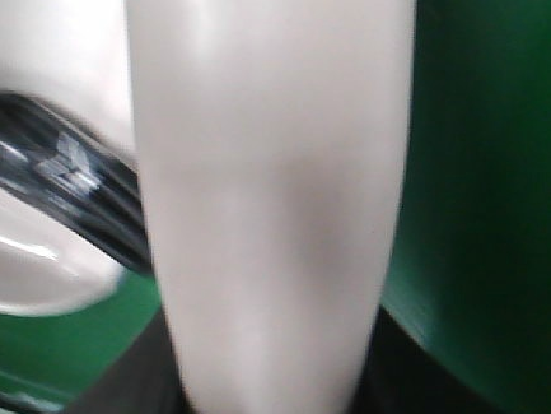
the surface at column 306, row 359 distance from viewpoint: 8.4 cm.
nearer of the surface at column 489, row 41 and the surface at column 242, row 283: The surface at column 242, row 283.
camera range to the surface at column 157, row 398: 7.7 cm.
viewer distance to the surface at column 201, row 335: 8.5 cm.
